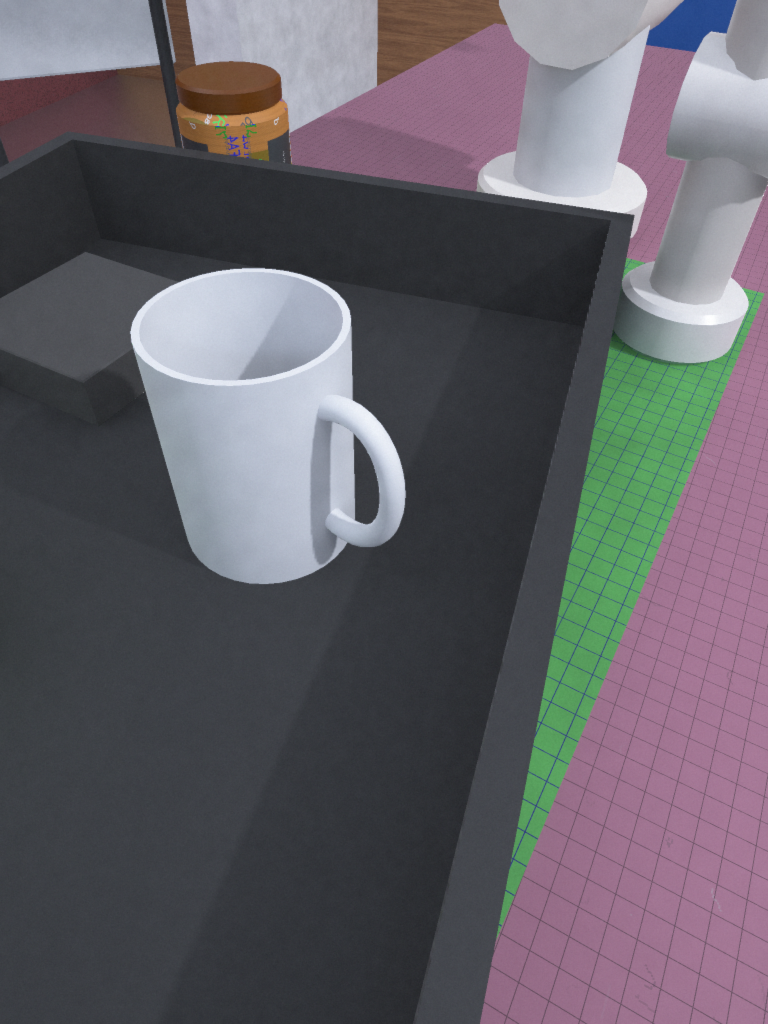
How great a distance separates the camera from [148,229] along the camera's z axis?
0.525 meters

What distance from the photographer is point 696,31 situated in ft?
5.504

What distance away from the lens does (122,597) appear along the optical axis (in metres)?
0.309

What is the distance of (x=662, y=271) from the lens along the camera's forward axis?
42.9 cm

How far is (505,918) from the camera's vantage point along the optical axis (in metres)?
0.227

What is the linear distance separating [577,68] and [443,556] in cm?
36.9

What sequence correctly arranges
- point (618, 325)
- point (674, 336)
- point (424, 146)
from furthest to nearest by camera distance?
point (424, 146) → point (618, 325) → point (674, 336)

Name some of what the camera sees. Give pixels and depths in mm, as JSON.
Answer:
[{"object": "box", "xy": [77, 336], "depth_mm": 395}]

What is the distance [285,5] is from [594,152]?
7.332 ft

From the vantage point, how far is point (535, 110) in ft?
1.673

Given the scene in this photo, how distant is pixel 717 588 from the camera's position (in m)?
0.322

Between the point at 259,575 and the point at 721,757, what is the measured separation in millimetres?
200

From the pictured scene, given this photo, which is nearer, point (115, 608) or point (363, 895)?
point (363, 895)

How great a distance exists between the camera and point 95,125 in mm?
3157

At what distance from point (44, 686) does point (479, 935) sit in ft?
0.655

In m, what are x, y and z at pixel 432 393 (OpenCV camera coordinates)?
(0.029, -0.070, 0.415)

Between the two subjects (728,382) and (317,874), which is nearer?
(317,874)

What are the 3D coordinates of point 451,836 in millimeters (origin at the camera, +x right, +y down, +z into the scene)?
(23, 112, 241)
